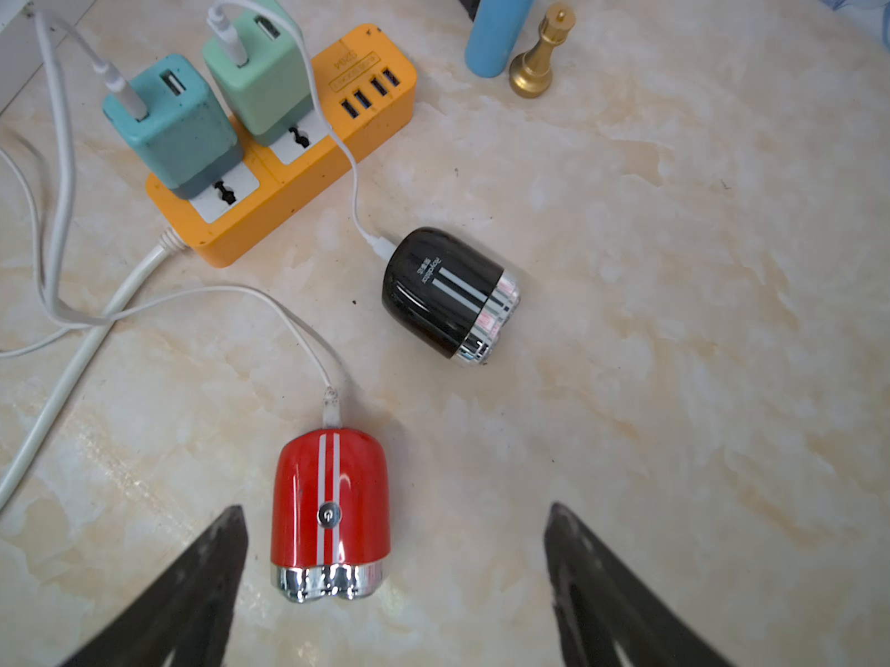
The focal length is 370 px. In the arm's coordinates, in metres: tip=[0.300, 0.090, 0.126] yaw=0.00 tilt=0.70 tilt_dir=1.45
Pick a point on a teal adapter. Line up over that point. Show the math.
Teal adapter: at (168, 126)
Where the gripper would land: (378, 475)
Gap right in the picture: about -0.092 m
Gap up in the picture: about 0.134 m
Picture right, in the arm's axes = (cos(yaw), sin(yaw)) = (cos(0.00), sin(0.00)) = (1.000, 0.000)
Picture up, in the arm's axes = (-sin(yaw), cos(yaw)) = (0.000, 1.000)
Move = gap right * picture right + gap up * picture up = -0.092 * (1.000, 0.000) + 0.134 * (0.000, 1.000) = (-0.092, 0.134) m
New position = tip + move = (0.300, 0.090) + (-0.092, 0.134) = (0.208, 0.224) m
Distance to move = sqrt((-0.092)^2 + 0.134^2) = 0.163 m
Lined up to begin with (within 0.02 m)? 0.163 >= 0.02, so no
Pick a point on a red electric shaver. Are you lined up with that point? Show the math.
Red electric shaver: at (331, 503)
Where the gripper would land: (378, 475)
Gap right in the picture: about -0.021 m
Gap up in the picture: about -0.011 m
Picture right, in the arm's axes = (cos(yaw), sin(yaw)) = (cos(0.00), sin(0.00)) = (1.000, 0.000)
Picture up, in the arm's axes = (-sin(yaw), cos(yaw)) = (0.000, 1.000)
Move = gap right * picture right + gap up * picture up = -0.021 * (1.000, 0.000) + (-0.011) * (0.000, 1.000) = (-0.021, -0.011) m
New position = tip + move = (0.300, 0.090) + (-0.021, -0.011) = (0.279, 0.079) m
Distance to move = sqrt((-0.021)^2 + (-0.011)^2) = 0.024 m
Lined up (within 0.02 m)? 0.024 >= 0.02, so no
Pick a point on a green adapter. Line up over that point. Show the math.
Green adapter: at (261, 74)
Where the gripper would land: (378, 475)
Gap right in the picture: about -0.057 m
Gap up in the picture: about 0.162 m
Picture right, in the arm's axes = (cos(yaw), sin(yaw)) = (cos(0.00), sin(0.00)) = (1.000, 0.000)
Picture up, in the arm's axes = (-sin(yaw), cos(yaw)) = (0.000, 1.000)
Move = gap right * picture right + gap up * picture up = -0.057 * (1.000, 0.000) + 0.162 * (0.000, 1.000) = (-0.057, 0.162) m
New position = tip + move = (0.300, 0.090) + (-0.057, 0.162) = (0.243, 0.252) m
Distance to move = sqrt((-0.057)^2 + 0.162^2) = 0.172 m
Lined up to begin with (within 0.02 m)? 0.172 >= 0.02, so no
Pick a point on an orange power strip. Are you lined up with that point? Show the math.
Orange power strip: at (290, 202)
Where the gripper would land: (378, 475)
Gap right in the picture: about -0.053 m
Gap up in the picture: about 0.140 m
Picture right, in the arm's axes = (cos(yaw), sin(yaw)) = (cos(0.00), sin(0.00)) = (1.000, 0.000)
Picture up, in the arm's axes = (-sin(yaw), cos(yaw)) = (0.000, 1.000)
Move = gap right * picture right + gap up * picture up = -0.053 * (1.000, 0.000) + 0.140 * (0.000, 1.000) = (-0.053, 0.140) m
New position = tip + move = (0.300, 0.090) + (-0.053, 0.140) = (0.247, 0.230) m
Distance to move = sqrt((-0.053)^2 + 0.140^2) = 0.150 m
Lined up (within 0.02 m)? 0.150 >= 0.02, so no
